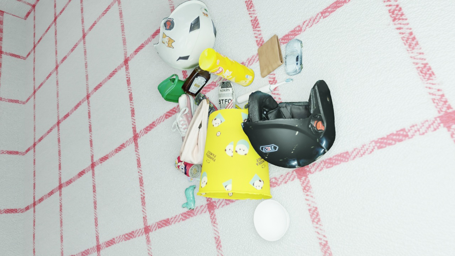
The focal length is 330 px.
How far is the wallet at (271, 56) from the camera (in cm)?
110.0
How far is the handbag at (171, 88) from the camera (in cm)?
133.2
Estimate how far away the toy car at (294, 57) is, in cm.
104.2
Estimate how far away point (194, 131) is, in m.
1.119
